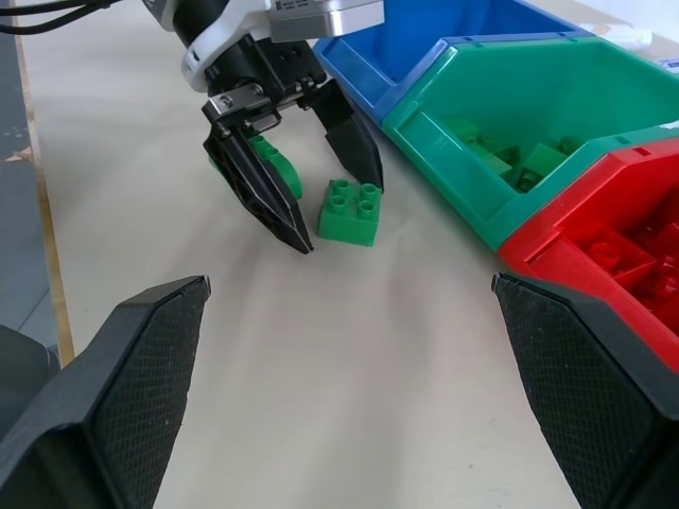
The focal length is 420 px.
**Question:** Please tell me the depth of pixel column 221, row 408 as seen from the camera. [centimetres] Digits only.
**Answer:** 16.8

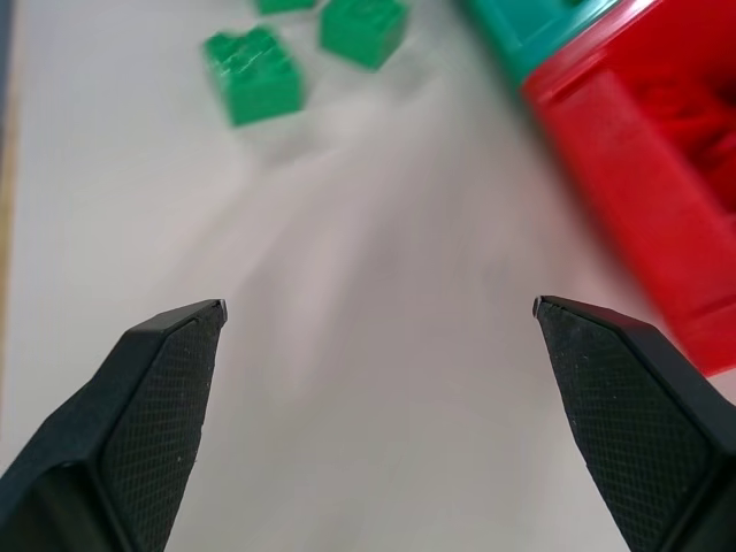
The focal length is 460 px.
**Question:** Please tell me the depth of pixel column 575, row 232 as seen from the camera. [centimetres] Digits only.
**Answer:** 17.8

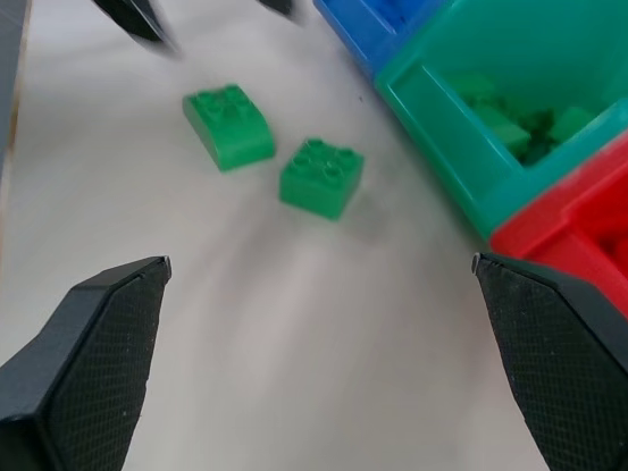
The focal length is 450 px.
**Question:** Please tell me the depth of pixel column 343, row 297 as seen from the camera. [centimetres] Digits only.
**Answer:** 19.2

